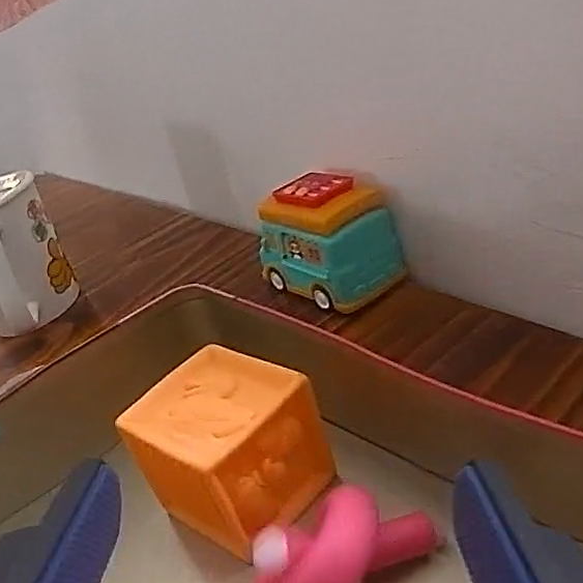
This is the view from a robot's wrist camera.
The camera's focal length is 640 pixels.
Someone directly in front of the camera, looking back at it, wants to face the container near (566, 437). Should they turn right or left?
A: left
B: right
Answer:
A
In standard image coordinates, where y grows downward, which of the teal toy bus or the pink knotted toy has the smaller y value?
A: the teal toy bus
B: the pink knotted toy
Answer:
A
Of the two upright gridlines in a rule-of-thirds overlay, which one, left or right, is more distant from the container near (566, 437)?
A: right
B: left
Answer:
B
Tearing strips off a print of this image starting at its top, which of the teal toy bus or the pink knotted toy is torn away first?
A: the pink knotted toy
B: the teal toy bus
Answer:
B
